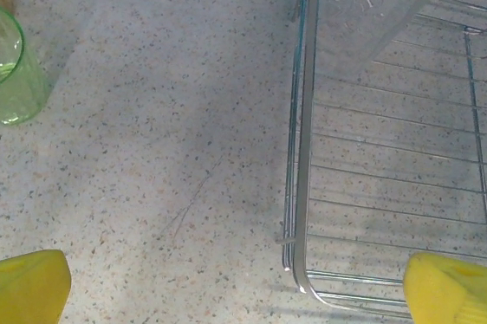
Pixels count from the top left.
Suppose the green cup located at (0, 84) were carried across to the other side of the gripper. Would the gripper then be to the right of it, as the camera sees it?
No.
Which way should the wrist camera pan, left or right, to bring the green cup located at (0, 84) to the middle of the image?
Left.
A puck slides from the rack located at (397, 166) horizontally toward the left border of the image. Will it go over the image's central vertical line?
Yes.
